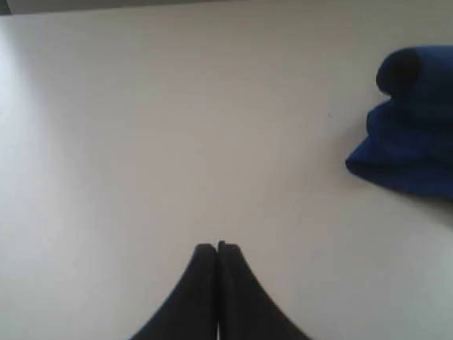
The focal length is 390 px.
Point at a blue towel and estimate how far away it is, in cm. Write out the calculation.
Pixel: (419, 121)
Edges: (405, 48), (405, 193)
Span in pixels = 193 − 48 = 145 px
Real span ≈ 11.3 cm
Depth = focal length × real span / span in pixels = 390 × 11.3 / 145 = 30.4 cm
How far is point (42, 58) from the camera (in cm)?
53.3
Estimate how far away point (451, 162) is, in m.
0.311
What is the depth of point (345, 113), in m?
0.392
